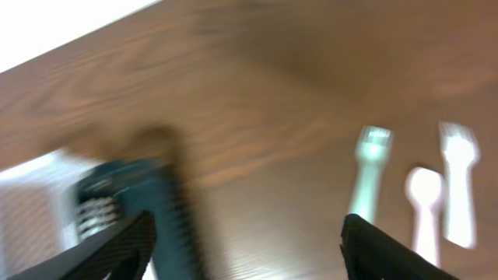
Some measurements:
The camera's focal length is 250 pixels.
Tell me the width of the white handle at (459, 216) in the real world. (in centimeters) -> About 3.2 centimeters.
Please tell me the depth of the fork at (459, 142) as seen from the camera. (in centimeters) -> About 34.0 centimeters.
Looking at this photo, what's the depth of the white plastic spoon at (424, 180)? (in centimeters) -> About 34.0 centimeters.
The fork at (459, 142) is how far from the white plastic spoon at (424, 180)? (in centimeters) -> About 7.0 centimeters.
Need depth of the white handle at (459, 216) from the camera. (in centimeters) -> About 32.8 centimeters.
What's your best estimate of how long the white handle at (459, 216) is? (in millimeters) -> About 103 millimeters.
